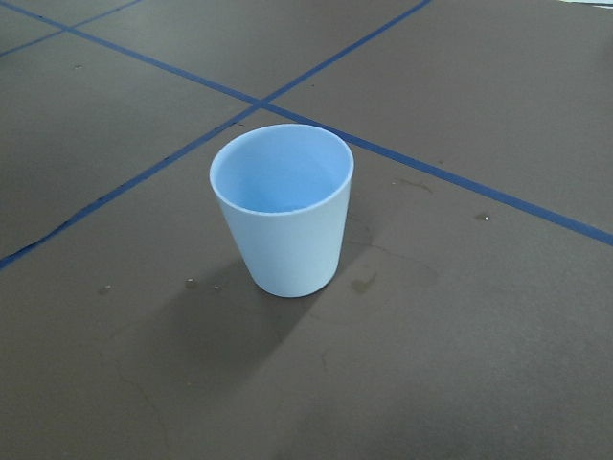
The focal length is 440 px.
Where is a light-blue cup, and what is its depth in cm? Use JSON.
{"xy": [283, 216], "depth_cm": 21.1}
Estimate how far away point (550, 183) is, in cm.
32.6
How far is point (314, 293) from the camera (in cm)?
27.3
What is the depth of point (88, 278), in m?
0.296
